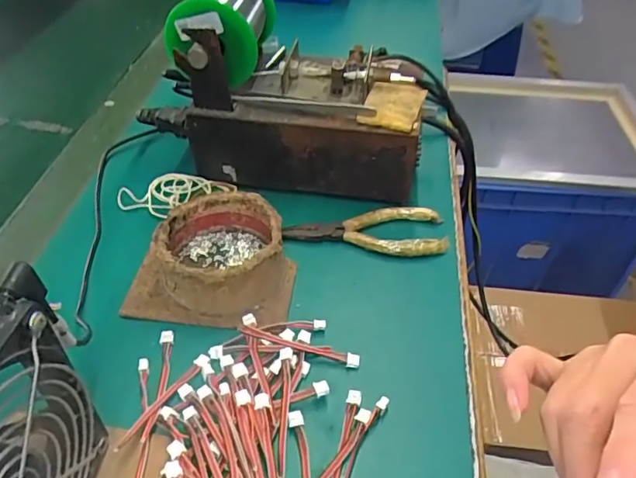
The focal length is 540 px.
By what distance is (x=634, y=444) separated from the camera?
0.600 ft

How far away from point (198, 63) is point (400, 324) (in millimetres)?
230

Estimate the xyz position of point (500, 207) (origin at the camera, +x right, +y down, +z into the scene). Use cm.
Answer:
(37.2, -6.4, 109.5)

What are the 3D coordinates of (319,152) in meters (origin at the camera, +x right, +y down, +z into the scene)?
(0.001, -0.067, 0.414)

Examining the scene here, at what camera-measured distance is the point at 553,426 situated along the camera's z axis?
0.222 metres

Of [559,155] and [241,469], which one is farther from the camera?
[559,155]

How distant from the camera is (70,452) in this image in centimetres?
24.7

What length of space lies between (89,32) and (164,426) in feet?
3.178

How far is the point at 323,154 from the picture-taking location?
0.415 m

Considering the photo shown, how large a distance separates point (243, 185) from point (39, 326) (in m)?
0.257

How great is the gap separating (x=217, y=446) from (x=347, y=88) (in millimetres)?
283

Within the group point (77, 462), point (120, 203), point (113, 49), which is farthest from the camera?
point (113, 49)

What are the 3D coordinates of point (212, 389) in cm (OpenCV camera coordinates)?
(-6.1, 8.7, 31.0)

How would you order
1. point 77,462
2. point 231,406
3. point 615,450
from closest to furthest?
point 615,450 → point 77,462 → point 231,406

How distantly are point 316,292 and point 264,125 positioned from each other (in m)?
0.132

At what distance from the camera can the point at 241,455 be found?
28.2cm

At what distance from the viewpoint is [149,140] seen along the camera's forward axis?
49.8 centimetres

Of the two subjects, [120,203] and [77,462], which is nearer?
[77,462]

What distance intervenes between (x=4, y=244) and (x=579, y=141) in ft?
4.323

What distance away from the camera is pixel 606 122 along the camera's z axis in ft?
4.415

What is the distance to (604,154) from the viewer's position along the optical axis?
1.319 m

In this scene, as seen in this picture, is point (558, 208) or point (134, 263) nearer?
point (134, 263)

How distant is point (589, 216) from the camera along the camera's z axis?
1.123 m
